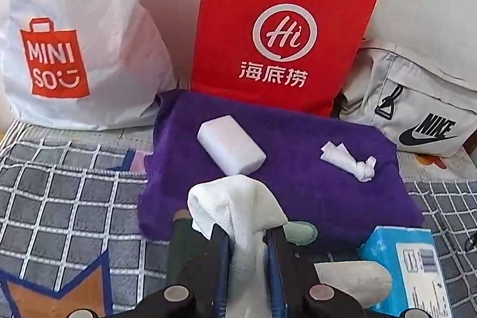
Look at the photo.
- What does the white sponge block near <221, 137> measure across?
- Around 56 millimetres
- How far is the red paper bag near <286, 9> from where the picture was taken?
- Around 358 millimetres
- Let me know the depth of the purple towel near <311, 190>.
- Around 408 millimetres
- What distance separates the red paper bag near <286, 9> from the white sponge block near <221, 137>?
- Around 182 millimetres
